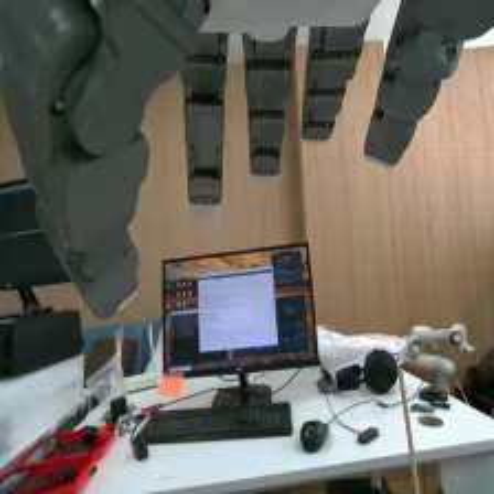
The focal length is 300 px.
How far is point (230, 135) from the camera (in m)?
2.874
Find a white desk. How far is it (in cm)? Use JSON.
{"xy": [362, 446], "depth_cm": 71.1}
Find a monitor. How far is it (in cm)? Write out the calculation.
Position in the image: (237, 314)
Edge pixels: (164, 321), (311, 307)
Size in pixels = √((311 - 164)² + (321 - 307)²) = 148 px
Actual size ≈ 51.4 cm
Depth = focal length · actual size / size in pixels = 300 · 51.4 / 148 = 104.2 cm
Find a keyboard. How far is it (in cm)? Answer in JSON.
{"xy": [217, 424], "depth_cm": 85.3}
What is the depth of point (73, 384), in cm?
115.5
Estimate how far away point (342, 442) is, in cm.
73.7
